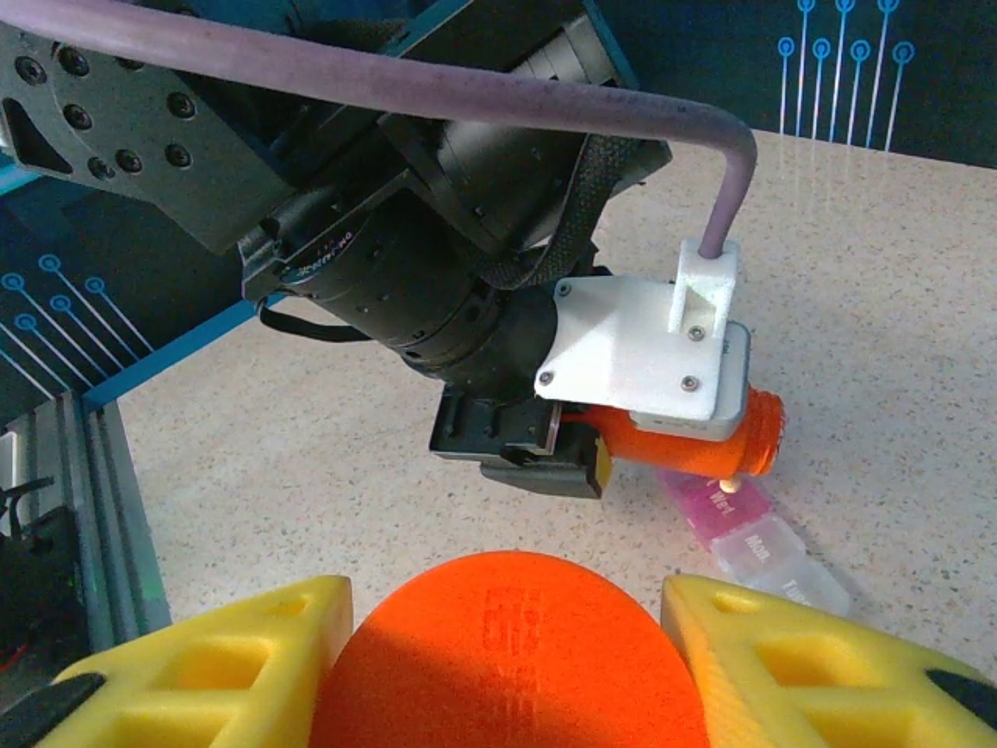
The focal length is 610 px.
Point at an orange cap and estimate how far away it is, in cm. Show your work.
Pixel: (510, 647)
Endpoints: (345, 649), (675, 649)
Size in pixels = 675 - 345 = 330 px
Real size ~ 4.2 cm
Distance = focal length * real size / size in pixels = 610 * 4.2 / 330 = 7.8 cm
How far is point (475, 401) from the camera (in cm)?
26.3
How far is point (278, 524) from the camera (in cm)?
43.3
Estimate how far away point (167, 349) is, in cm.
69.7
